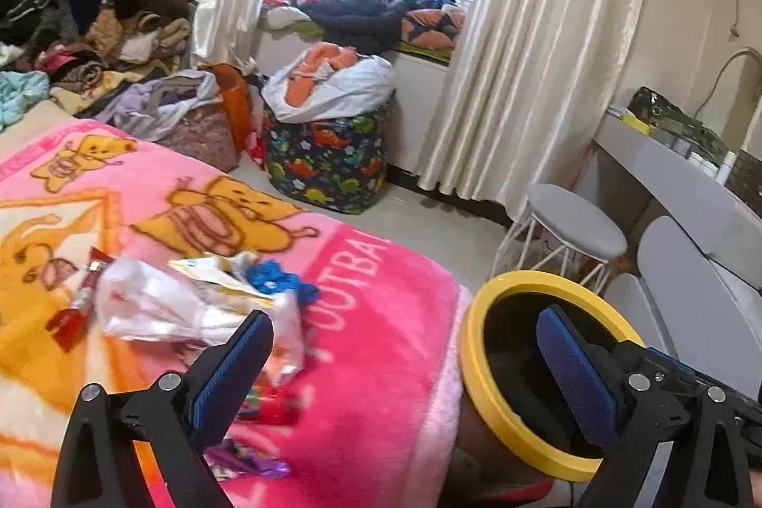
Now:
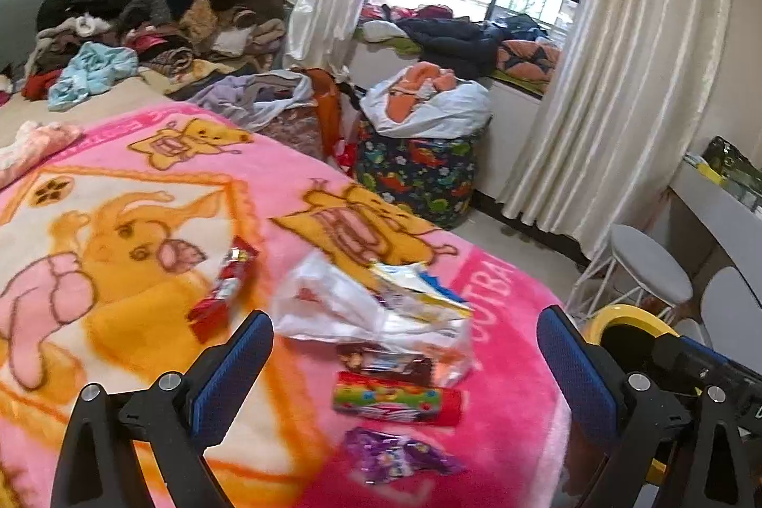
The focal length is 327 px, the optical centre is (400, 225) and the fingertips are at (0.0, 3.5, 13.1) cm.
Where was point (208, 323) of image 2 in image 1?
[67, 332]
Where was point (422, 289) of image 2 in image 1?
[219, 280]
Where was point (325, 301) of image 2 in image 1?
[134, 300]
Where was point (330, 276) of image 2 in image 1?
[142, 275]
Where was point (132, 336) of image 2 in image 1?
[21, 353]
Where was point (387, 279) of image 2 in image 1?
[187, 274]
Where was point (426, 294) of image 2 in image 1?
[223, 285]
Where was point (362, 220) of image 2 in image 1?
[215, 213]
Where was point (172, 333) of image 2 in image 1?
[45, 345]
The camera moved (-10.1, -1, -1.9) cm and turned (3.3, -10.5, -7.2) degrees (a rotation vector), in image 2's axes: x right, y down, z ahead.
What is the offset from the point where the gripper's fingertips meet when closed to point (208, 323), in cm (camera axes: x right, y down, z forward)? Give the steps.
Same point in image 1: (67, 332)
Lens distortion: too large to triangulate
Depth ≈ 20.3 cm
Right of the camera ≈ -14.2 cm
Down from the camera ≈ 7.2 cm
Offset = (right, down, depth) - fingertips = (-14.2, 7.2, 20.3) - (0.0, 3.5, 13.1) = (-14.2, 3.7, 7.2) cm
Is that point where the fingertips would close? no
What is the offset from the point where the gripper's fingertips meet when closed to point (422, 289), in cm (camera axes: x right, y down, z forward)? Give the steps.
Same point in image 1: (219, 280)
Lens distortion: too large to triangulate
Depth ≈ 22.3 cm
Right of the camera = (x - centre x) · depth / focal length = (422 - 400) · 22.3 / 327 = 1.5 cm
Down from the camera = (y - centre y) · depth / focal length = (289 - 225) · 22.3 / 327 = 4.4 cm
Offset = (right, down, depth) - fingertips = (1.5, 4.4, 22.3) - (0.0, 3.5, 13.1) = (1.5, 0.9, 9.2) cm
Is that point where the fingertips would close? no
